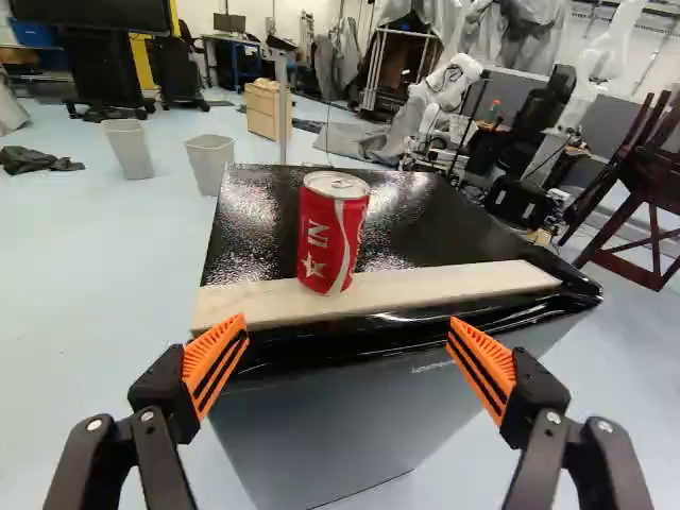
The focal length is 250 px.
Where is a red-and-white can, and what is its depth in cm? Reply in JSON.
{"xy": [334, 197], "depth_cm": 18.9}
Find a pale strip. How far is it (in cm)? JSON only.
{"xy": [272, 303], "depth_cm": 24.4}
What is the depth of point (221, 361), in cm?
14.3
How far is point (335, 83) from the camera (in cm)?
673.1
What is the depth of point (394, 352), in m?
0.25
